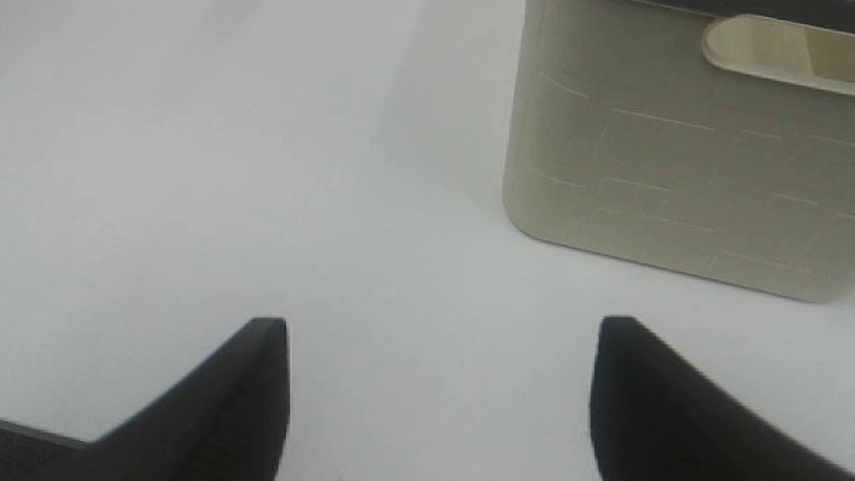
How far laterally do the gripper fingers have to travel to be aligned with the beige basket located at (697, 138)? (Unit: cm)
right 11.7

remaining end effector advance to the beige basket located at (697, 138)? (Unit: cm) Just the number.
19.9

